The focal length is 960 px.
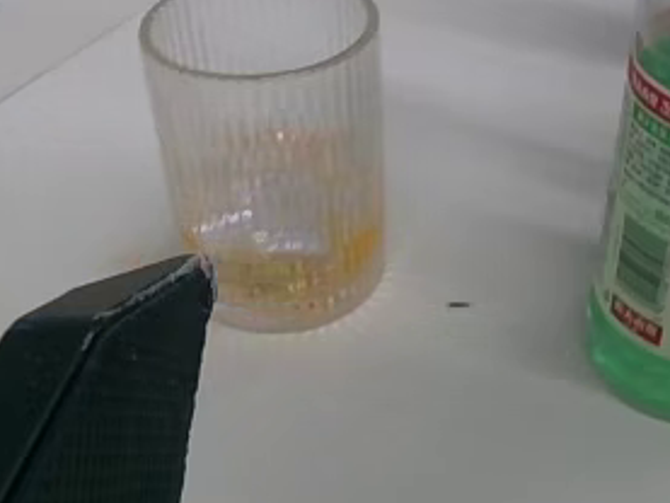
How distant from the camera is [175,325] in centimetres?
9.1

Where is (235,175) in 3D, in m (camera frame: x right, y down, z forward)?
(-0.027, -0.021, 0.271)

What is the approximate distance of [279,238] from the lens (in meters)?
0.285

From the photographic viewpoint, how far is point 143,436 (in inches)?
3.25

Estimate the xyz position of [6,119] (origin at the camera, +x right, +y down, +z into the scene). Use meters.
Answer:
(-0.135, -0.055, 0.408)

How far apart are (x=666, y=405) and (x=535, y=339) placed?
0.048 m

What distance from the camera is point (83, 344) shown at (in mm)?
75

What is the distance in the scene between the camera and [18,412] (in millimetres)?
69

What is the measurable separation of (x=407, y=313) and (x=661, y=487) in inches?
3.83

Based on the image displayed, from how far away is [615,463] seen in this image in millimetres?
257

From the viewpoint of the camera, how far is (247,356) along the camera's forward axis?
0.301 m

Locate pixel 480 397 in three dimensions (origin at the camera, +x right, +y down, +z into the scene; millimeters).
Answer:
(43, 43, 280)

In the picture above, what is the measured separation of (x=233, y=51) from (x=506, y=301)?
119mm

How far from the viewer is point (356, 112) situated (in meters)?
0.272

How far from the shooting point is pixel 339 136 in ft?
0.888

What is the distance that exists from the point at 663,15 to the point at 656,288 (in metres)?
0.073

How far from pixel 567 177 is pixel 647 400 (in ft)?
0.380

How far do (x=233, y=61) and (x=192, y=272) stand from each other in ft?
0.715
